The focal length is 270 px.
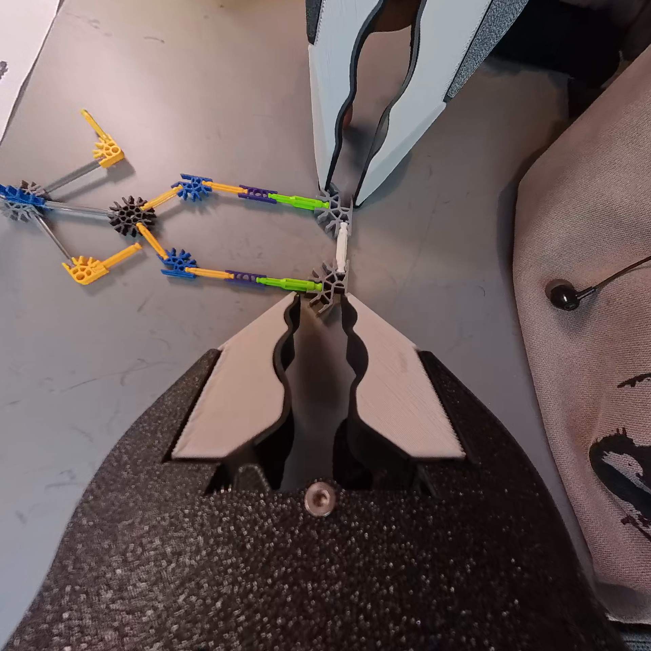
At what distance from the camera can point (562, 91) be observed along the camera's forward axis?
0.228 meters

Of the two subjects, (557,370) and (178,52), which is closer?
(557,370)

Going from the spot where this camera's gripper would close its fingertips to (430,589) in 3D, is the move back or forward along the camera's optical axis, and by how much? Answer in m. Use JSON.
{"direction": "back", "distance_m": 0.111}

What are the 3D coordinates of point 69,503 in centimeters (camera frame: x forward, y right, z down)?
(12.1, -11.3, 7.9)

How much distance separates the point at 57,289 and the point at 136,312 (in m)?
0.040

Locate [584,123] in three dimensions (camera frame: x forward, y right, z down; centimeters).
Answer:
(16.2, 15.4, -12.0)

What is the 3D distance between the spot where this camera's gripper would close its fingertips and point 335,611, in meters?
0.126

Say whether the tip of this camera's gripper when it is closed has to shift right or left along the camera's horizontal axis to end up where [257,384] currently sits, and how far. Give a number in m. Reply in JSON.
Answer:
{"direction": "left", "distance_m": 0.020}

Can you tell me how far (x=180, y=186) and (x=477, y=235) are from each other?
18.9cm

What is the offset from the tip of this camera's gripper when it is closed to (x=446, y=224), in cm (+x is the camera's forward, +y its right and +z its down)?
(3.1, 8.1, -5.3)

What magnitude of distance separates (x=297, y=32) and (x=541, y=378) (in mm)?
288

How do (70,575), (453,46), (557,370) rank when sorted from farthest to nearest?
(557,370) > (453,46) > (70,575)

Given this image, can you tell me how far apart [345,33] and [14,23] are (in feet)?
0.701

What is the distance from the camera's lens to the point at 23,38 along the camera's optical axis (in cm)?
16.7

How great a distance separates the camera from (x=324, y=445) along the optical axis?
142mm

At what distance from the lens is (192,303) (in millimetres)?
149

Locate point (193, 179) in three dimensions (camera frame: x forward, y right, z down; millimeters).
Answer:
(158, -76, -84)

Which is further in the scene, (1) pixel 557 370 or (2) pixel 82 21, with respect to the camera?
(2) pixel 82 21

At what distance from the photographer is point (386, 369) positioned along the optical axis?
8.8 centimetres

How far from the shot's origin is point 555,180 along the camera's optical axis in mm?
167

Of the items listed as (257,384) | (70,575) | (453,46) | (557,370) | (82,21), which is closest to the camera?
(70,575)

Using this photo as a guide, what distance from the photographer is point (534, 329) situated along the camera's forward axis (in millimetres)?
156

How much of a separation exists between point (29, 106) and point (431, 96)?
8.86 inches

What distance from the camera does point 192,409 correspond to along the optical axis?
0.074 m

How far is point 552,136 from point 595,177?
0.103m

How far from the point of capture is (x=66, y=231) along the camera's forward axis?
14.7 cm

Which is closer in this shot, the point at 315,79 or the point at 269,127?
the point at 315,79
